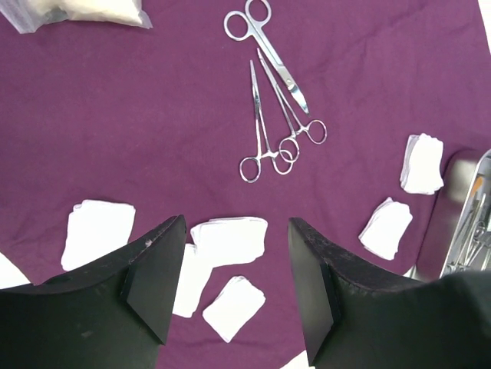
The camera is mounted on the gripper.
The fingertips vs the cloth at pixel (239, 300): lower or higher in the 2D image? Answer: Higher.
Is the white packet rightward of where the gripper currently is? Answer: No.
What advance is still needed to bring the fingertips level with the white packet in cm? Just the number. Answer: 16.9
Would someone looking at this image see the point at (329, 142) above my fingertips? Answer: Yes.
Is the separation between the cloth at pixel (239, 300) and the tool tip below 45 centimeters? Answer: Yes.
